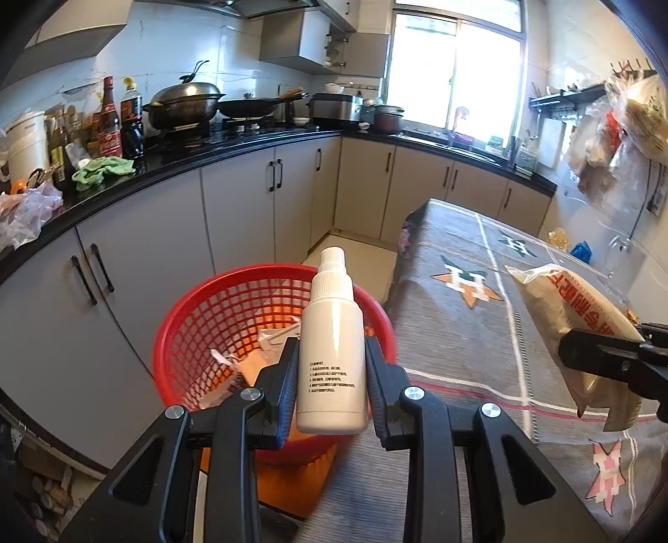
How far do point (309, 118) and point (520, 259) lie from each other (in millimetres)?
1587

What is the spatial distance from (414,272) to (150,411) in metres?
0.90

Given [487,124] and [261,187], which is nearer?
[261,187]

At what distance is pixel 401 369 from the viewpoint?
0.306 ft

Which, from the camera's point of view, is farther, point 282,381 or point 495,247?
point 495,247

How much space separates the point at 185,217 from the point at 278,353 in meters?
0.55

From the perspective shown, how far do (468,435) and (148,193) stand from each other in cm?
68.2

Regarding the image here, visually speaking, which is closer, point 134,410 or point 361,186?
point 134,410

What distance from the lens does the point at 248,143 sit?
29.57 inches

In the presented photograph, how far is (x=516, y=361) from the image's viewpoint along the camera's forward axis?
20.3 centimetres

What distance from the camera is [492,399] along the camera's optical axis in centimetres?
16.7

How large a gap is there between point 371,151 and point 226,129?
2.941 feet

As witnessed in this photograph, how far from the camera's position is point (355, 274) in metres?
1.54

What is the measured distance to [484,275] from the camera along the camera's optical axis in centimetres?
32.7

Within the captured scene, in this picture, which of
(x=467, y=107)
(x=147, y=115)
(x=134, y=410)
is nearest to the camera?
(x=134, y=410)

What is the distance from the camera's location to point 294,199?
120.6 centimetres

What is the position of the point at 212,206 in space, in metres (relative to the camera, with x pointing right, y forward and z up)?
(-0.371, 0.713, 0.220)

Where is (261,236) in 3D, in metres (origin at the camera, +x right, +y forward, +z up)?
(-0.298, 1.049, 0.175)

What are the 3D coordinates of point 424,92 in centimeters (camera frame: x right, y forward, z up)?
(74.9, 158.5, 150.2)

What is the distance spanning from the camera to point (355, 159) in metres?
1.54

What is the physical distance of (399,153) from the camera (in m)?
1.42

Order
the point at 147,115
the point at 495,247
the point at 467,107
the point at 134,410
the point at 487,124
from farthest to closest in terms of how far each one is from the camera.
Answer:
the point at 487,124
the point at 467,107
the point at 147,115
the point at 134,410
the point at 495,247

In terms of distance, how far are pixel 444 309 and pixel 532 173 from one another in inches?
76.80
